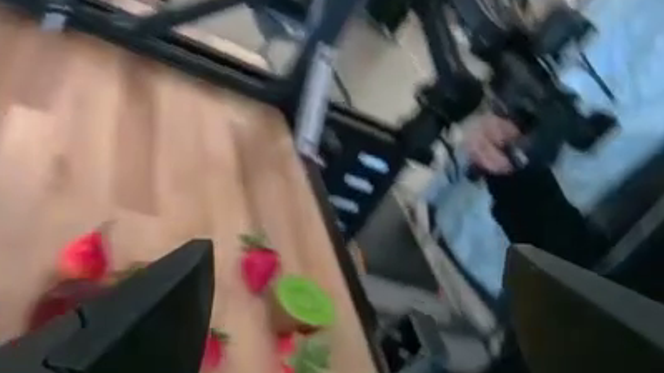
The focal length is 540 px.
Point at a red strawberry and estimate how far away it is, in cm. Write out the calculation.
Pixel: (258, 255)
Endpoints: (260, 235), (260, 293)
Apparent span = 293 − 235 = 58 px
Actual span ≈ 4.8 cm
Depth = focal length × actual span ÷ apparent span = 540 × 4.8 ÷ 58 = 44.7 cm
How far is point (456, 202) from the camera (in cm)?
282.5
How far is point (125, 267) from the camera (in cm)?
39.6
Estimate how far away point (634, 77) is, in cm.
184.3
